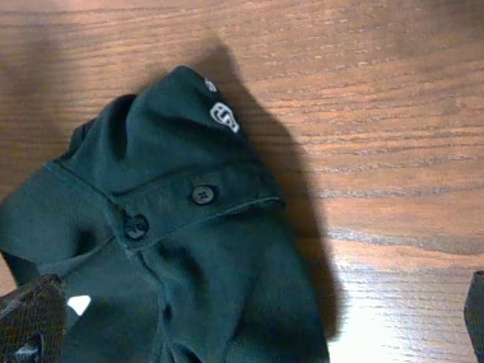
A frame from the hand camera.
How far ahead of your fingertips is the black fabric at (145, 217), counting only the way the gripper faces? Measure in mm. 143 mm
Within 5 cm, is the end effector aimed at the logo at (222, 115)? yes
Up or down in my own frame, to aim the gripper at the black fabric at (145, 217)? down
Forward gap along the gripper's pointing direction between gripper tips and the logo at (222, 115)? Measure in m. 0.183 m
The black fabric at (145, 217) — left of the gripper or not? yes
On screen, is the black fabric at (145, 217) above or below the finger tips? above
